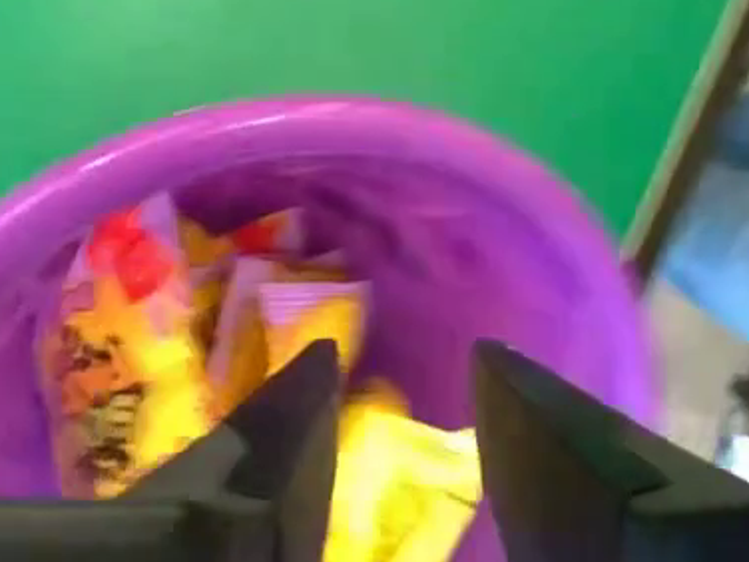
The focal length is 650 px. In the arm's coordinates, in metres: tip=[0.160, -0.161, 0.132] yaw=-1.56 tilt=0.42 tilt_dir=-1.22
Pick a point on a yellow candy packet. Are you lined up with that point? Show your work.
Yellow candy packet: pixel (409, 473)
Spot straight below the gripper: (294, 281)
Error right in the image ≈ 0.022 m
Error up in the image ≈ -0.047 m
Image right, in the arm's axes = (cos(yaw), sin(yaw)) = (cos(-1.56), sin(-1.56)) = (0.011, -1.000)
Image up, in the arm's axes = (-sin(yaw), cos(yaw)) = (1.000, 0.011)
Move = error right × image right + error up × image up = 0.022 × (0.011, -1.000) + (-0.047) × (1.000, 0.011) = (-0.047, -0.023) m
New position = tip + move = (0.160, -0.161) + (-0.047, -0.023) = (0.113, -0.184) m
Distance to move = √((-0.047)² + (-0.023)²) = 0.052 m
Lined up (within 0.02 m)? 0.052 ≥ 0.02, so no
